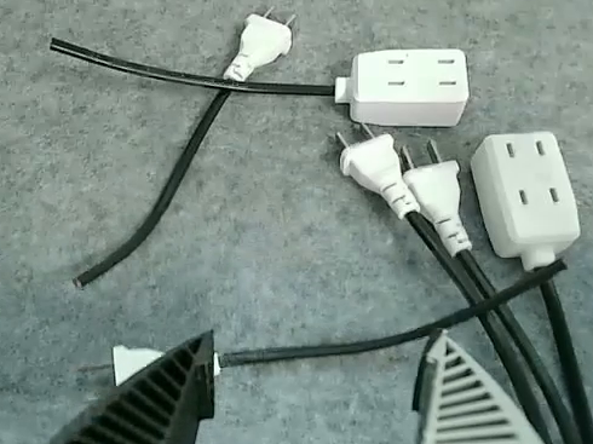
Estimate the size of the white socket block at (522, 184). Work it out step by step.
Physical size ≈ 5.7 cm
Edge pixels: (508, 135), (545, 263)
Size in pixels = √((545 - 508)² + (263 - 135)²) = 133 px
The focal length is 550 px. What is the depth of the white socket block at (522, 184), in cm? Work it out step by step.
Distance = focal length · physical size / size in pixels = 550 · 5.7 / 133 = 23.6 cm
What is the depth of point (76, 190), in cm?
24.2
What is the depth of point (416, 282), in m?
0.225
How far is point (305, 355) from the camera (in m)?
0.210
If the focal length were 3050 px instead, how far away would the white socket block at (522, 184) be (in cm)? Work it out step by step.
Distance = focal length · physical size / size in pixels = 3050 · 5.7 / 133 = 130.7 cm
